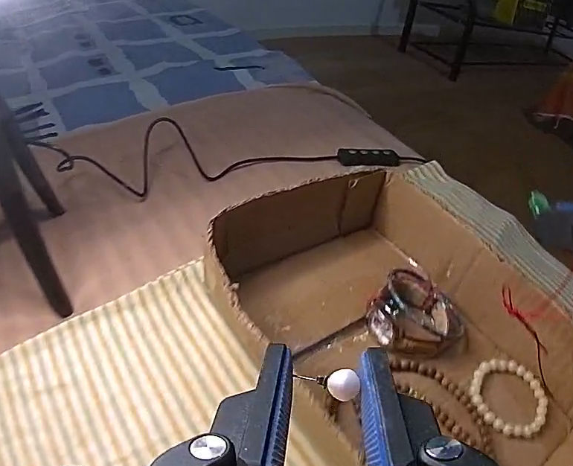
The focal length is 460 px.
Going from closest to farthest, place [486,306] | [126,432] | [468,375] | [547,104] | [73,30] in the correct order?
[126,432]
[468,375]
[486,306]
[73,30]
[547,104]

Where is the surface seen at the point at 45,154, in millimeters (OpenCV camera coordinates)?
(-261, -85, 440)

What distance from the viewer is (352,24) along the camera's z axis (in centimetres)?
193.3

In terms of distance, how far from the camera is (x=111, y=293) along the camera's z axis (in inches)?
12.55

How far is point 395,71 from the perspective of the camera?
1.662m

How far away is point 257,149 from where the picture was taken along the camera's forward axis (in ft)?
1.586

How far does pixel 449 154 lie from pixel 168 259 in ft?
3.474

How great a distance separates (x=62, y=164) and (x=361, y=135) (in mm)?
339

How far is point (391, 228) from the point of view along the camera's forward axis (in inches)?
14.75

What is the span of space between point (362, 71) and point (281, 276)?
4.736 feet

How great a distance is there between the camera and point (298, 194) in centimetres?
32.7

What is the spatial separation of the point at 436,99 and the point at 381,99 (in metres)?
0.227

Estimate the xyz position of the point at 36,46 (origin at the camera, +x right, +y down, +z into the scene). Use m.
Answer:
(-0.480, -0.352, 0.726)

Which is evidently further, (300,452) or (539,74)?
(539,74)

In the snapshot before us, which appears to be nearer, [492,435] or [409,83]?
[492,435]

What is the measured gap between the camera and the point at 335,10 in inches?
72.55

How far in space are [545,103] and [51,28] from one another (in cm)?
155.4

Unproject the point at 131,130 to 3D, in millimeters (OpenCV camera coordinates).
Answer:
(-176, -115, 488)

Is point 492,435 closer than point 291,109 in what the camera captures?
Yes

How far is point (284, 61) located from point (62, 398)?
631 millimetres

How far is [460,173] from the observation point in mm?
1154

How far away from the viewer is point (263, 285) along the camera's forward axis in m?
0.327

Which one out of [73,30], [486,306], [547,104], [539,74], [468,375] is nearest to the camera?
[468,375]
